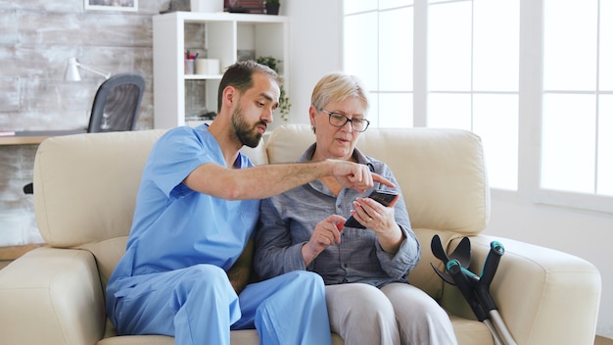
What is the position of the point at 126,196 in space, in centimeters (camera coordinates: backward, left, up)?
(-266, 58, -8)

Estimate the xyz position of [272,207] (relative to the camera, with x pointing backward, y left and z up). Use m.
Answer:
(-2.58, 0.11, -0.11)

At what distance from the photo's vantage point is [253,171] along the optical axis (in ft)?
7.57

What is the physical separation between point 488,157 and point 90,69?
9.33ft

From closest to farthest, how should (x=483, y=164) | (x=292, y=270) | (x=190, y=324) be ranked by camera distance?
1. (x=190, y=324)
2. (x=292, y=270)
3. (x=483, y=164)

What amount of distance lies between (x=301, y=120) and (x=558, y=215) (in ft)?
7.65

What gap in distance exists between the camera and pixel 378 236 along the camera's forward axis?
2.42 m

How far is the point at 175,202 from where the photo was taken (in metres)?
2.39

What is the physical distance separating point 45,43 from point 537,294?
4154 millimetres

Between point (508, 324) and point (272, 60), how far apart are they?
373cm

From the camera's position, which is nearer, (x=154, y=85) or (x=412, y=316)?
(x=412, y=316)

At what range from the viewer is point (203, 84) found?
5.99 meters

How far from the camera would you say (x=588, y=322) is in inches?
90.9

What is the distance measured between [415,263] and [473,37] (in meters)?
2.09

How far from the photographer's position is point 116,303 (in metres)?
2.40

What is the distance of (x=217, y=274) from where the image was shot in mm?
2121

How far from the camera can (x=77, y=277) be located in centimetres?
232

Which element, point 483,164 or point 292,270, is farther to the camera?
point 483,164

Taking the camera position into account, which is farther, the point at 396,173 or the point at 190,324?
the point at 396,173

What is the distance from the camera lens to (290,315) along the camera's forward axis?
2.20 metres

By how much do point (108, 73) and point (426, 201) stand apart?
11.3ft

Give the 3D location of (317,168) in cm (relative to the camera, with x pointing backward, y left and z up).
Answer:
(-232, -3, 1)

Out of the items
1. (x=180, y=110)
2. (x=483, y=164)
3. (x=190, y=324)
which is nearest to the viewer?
(x=190, y=324)
